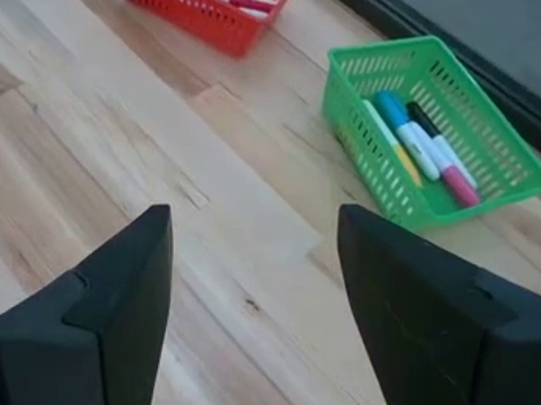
### Turned upside down by a half turn, would the image show the pink cap at x=452, y=177 in its right half?
no

### Within the frame, could more equal-width items be lined up side by side to the left of the green basket at x=412, y=68 than to its right?
yes

